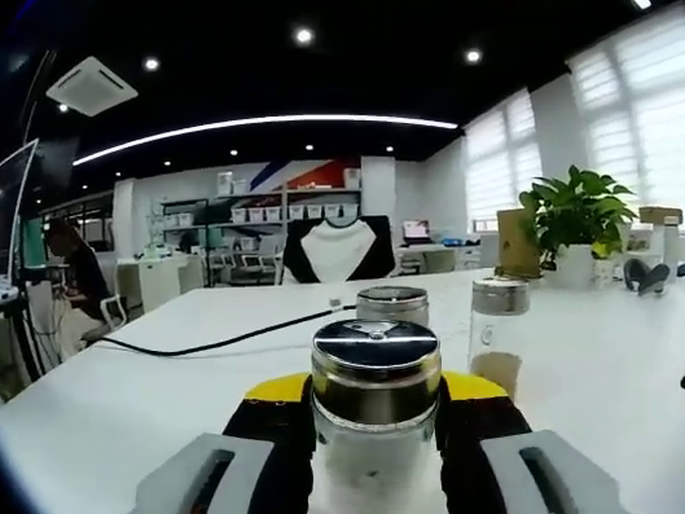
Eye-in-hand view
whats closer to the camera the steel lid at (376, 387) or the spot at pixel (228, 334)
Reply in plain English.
The steel lid at (376, 387) is nearer the lens.
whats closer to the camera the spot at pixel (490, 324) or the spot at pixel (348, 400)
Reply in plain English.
The spot at pixel (348, 400) is nearer the lens.
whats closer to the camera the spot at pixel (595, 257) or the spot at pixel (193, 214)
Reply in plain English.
The spot at pixel (595, 257) is nearer the lens.
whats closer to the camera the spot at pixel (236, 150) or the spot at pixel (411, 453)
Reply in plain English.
The spot at pixel (411, 453) is nearer the lens.
